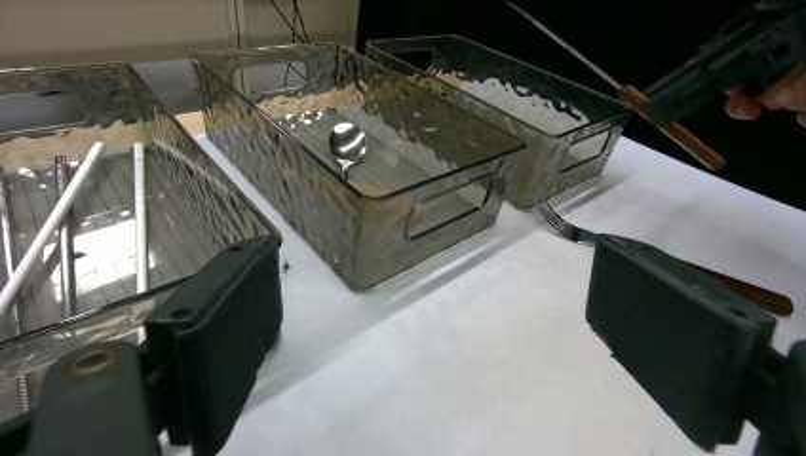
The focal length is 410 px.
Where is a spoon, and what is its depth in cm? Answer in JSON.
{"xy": [348, 137], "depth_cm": 38.7}
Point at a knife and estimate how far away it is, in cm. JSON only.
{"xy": [630, 95], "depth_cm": 30.9}
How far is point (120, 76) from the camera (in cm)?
32.6
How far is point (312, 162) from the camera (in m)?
0.25
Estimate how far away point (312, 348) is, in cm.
23.4
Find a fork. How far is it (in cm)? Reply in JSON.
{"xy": [770, 299], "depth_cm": 31.1}
